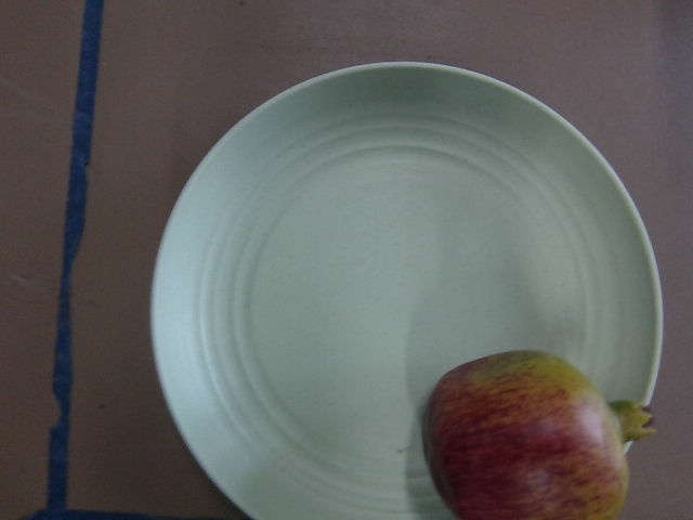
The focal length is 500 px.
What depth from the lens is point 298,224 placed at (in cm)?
25.0

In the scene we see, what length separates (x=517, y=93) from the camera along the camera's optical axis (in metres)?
0.23

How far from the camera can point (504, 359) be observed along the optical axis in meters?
0.22

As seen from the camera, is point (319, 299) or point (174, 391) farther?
point (319, 299)

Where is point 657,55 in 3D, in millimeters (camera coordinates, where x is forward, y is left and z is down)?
(261, -162, -106)

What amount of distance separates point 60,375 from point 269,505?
0.12 meters

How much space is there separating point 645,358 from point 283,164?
19.0cm

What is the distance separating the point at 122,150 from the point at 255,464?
0.557ft

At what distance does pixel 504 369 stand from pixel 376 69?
0.14m

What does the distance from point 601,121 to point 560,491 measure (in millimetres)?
182

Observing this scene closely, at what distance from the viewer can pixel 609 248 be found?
23.6 cm

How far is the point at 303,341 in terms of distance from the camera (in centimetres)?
24.8

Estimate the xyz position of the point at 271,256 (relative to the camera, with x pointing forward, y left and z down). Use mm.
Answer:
(249, 38, -1)

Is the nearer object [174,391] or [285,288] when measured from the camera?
[174,391]

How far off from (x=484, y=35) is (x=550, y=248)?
11.6cm

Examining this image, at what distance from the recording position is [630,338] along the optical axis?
0.23m

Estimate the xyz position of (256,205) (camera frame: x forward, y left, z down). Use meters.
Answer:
(0.246, 0.045, -0.026)

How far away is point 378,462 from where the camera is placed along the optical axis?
0.24m

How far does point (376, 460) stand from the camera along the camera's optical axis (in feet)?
0.80

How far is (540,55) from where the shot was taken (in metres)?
0.26
